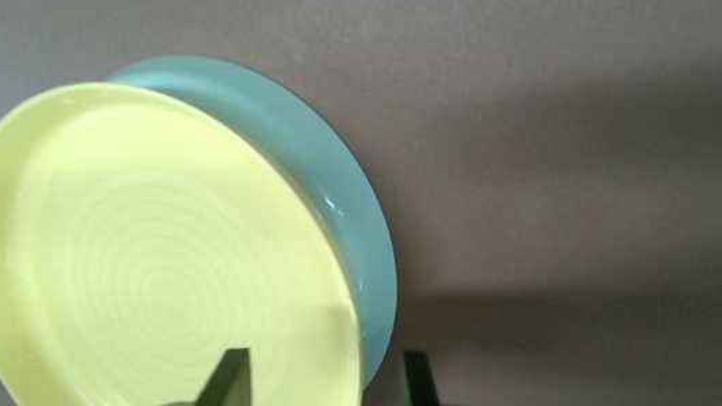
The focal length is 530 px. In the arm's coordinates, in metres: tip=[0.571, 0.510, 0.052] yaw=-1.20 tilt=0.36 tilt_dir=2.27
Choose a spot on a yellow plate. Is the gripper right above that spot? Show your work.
Yellow plate: at (135, 244)
Spot straight below the gripper: (377, 312)
Gap right in the image ≈ -0.110 m
Gap up in the image ≈ 0.019 m
Image right, in the arm's axes = (cos(yaw), sin(yaw)) = (cos(-1.20), sin(-1.20)) = (0.362, -0.932)
Image up, in the arm's axes = (-sin(yaw), cos(yaw)) = (0.932, 0.362)
Move = gap right · image right + gap up · image up = -0.110 · (0.362, -0.932) + 0.019 · (0.932, 0.362) = (-0.022, 0.109) m
Target = tip + move = (0.571, 0.510) + (-0.022, 0.109) = (0.549, 0.619) m
Distance to move = √((-0.022)² + 0.109²) = 0.111 m
Lined up (within 0.02 m)? 0.111 ≥ 0.02, so no
